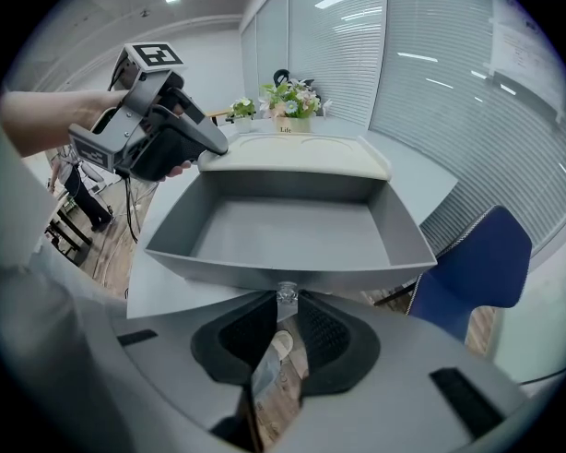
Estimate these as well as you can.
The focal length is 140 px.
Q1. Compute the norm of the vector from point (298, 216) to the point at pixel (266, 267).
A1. 95 mm

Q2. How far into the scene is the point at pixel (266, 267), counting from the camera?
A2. 103 mm

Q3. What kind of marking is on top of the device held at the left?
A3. A black and white square marker pattern

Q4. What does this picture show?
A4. A gripper's jaws are in front of an open, empty grey box on a white table, while a person's arm holds another gripper device near its lid, with flowers and a blue chair nearby.

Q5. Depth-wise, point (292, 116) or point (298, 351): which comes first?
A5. point (292, 116)

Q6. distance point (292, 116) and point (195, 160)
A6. 341 mm

